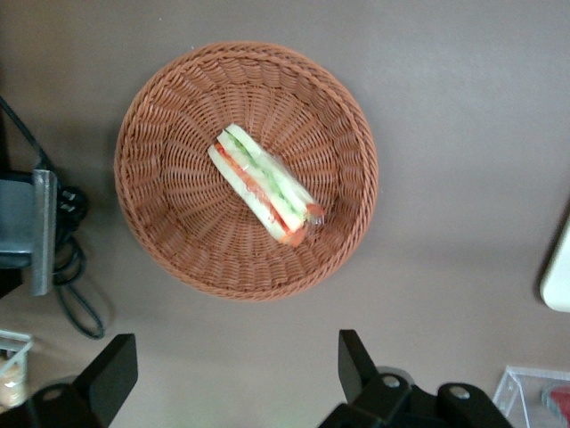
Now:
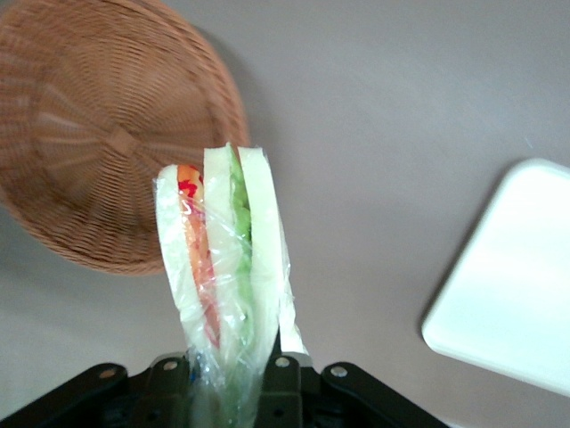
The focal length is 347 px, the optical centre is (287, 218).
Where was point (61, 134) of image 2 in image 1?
[188, 184]
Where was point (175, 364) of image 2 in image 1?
on the gripper
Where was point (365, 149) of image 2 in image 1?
[468, 137]
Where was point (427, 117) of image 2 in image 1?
[522, 96]
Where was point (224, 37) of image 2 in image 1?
[327, 63]
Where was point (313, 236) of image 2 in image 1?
[428, 227]
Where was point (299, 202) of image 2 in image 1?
[412, 199]
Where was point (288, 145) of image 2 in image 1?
[396, 149]
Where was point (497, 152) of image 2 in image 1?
out of view
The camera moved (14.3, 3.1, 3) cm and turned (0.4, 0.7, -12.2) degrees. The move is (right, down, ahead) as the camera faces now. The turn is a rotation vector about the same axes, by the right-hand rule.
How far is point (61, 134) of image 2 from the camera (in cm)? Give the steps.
Match in image 1: (188, 184)
Lens distortion: small
Without the rotation = (188, 184) rotated by (-0.4, -0.7, 12.2) degrees = (193, 166)
Shift in x = 193 - 61 = 132 px
Pixels from centre = 193 - 287 = -94 px
Depth = (focal length * move right - pixels from centre * move ahead) / shift = (347 * 14.3 - (-94) * 3) / 132 = (4962.1 - (-282)) / 132 = 5244.1 / 132 = 39.7 cm
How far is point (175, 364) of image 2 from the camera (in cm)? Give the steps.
Match in image 1: it moves with the camera, so can't triangulate
Estimated depth ≈ 10.7 cm
